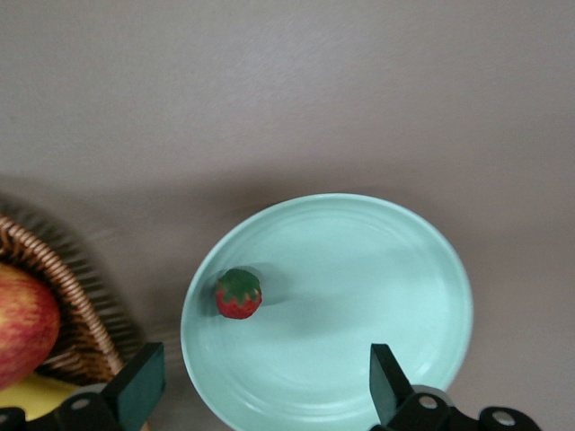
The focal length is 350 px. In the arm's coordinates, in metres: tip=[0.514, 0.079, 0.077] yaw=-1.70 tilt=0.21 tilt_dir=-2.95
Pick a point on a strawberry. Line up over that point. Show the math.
Strawberry: at (239, 293)
Where the gripper would land: (267, 274)
Gap right in the picture ≈ -0.018 m
Gap up in the picture ≈ 0.000 m
Picture right, in the arm's axes = (cos(yaw), sin(yaw)) = (cos(-1.70), sin(-1.70)) = (-0.129, -0.992)
Picture up, in the arm's axes = (-sin(yaw), cos(yaw)) = (0.992, -0.129)
Move = gap right · picture right + gap up · picture up = -0.018 · (-0.129, -0.992) + 0.000 · (0.992, -0.129) = (0.002, 0.018) m
Goal = tip + move = (0.514, 0.079) + (0.002, 0.018) = (0.516, 0.097) m
Length of the move = √(0.002² + 0.018²) = 0.018 m
Lined up before moving (within 0.02 m)? 0.018 < 0.02, so yes
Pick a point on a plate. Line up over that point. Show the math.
Plate: at (359, 269)
Where the gripper would land: (267, 274)
Gap right in the picture ≈ 0.066 m
Gap up in the picture ≈ -0.001 m
Picture right, in the arm's axes = (cos(yaw), sin(yaw)) = (cos(-1.70), sin(-1.70)) = (-0.129, -0.992)
Picture up, in the arm's axes = (-sin(yaw), cos(yaw)) = (0.992, -0.129)
Move = gap right · picture right + gap up · picture up = 0.066 · (-0.129, -0.992) + (-0.001) · (0.992, -0.129) = (-0.010, -0.065) m
Goal = tip + move = (0.514, 0.079) + (-0.010, -0.065) = (0.504, 0.014) m
Length of the move = √((-0.010)² + (-0.065)²) = 0.066 m
Lined up before moving (within 0.02 m)? 0.066 ≥ 0.02, so no
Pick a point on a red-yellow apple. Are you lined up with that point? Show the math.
Red-yellow apple: at (22, 319)
Where the gripper would land: (267, 274)
Gap right in the picture ≈ -0.133 m
Gap up in the picture ≈ 0.003 m
Picture right, in the arm's axes = (cos(yaw), sin(yaw)) = (cos(-1.70), sin(-1.70)) = (-0.129, -0.992)
Picture up, in the arm's axes = (-sin(yaw), cos(yaw)) = (0.992, -0.129)
Move = gap right · picture right + gap up · picture up = -0.133 · (-0.129, -0.992) + 0.003 · (0.992, -0.129) = (0.020, 0.132) m
Goal = tip + move = (0.514, 0.079) + (0.020, 0.132) = (0.534, 0.211) m
Length of the move = √(0.020² + 0.132²) = 0.134 m
Lined up (within 0.02 m)? 0.134 ≥ 0.02, so no
